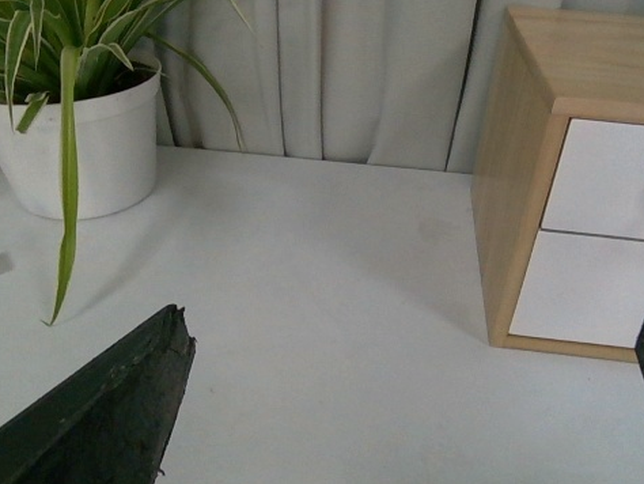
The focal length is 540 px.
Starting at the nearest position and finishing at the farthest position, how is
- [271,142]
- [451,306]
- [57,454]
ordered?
[57,454]
[451,306]
[271,142]

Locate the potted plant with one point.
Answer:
[60, 136]

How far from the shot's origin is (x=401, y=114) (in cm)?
64.1

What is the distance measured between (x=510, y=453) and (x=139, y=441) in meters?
0.333

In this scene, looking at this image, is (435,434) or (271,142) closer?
(435,434)

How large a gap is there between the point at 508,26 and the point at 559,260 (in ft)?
0.841

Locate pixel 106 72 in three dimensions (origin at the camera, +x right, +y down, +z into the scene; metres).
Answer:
(-0.204, -0.161, 0.522)

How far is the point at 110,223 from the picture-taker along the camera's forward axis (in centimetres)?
58.1

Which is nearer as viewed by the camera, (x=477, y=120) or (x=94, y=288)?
(x=94, y=288)

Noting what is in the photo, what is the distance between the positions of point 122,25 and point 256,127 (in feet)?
0.817

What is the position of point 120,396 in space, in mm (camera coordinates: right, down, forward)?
(-28, 21, 78)

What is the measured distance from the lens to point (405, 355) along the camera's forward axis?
0.431 metres

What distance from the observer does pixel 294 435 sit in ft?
1.228

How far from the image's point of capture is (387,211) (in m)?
0.605

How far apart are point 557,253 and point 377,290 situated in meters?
0.174

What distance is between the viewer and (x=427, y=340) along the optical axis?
1.457 ft

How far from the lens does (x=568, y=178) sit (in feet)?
1.115

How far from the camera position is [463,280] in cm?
50.7
